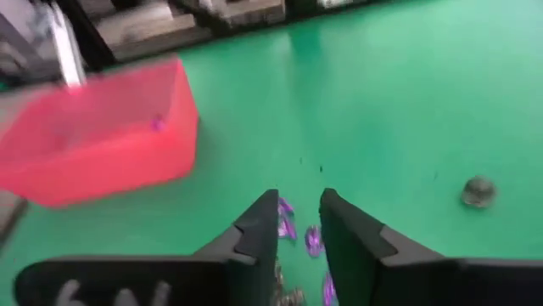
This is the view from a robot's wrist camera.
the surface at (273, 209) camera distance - 9 cm
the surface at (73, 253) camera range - 24 cm
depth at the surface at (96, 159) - 24 cm
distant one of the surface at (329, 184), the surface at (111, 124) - the surface at (111, 124)
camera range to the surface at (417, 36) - 38 cm
